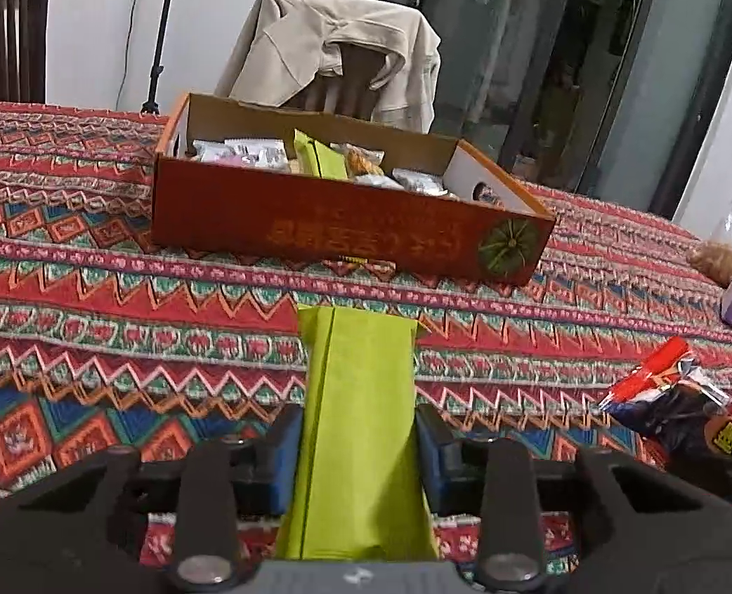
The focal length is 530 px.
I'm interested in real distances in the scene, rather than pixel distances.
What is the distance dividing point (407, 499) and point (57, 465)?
0.155 meters

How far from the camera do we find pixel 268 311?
324 mm

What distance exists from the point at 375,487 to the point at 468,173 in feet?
1.622

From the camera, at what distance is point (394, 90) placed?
1.272m

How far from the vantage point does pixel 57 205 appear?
363mm

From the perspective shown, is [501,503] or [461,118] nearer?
[501,503]

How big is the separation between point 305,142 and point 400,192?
13.9 centimetres

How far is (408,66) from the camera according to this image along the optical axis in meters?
1.237

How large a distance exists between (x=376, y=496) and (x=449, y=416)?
169 millimetres

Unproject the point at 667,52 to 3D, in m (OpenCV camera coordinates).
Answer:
(1.487, -1.195, 2.070)

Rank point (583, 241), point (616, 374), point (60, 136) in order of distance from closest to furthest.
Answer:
point (616, 374), point (60, 136), point (583, 241)

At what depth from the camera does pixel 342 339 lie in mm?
165

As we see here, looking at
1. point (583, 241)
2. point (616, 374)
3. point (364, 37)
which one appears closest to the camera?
point (616, 374)

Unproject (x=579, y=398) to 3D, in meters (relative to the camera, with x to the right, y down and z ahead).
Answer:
(0.143, 0.068, 0.326)

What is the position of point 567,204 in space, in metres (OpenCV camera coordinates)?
(0.309, -0.140, 0.753)

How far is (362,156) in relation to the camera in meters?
0.547

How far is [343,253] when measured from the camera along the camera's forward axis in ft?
1.286

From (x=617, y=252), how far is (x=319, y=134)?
40.3 centimetres

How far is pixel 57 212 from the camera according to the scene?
1.172ft

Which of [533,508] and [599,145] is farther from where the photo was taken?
[599,145]

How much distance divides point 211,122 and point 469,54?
220.7 cm

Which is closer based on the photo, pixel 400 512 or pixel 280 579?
pixel 280 579

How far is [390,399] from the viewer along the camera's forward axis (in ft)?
0.478
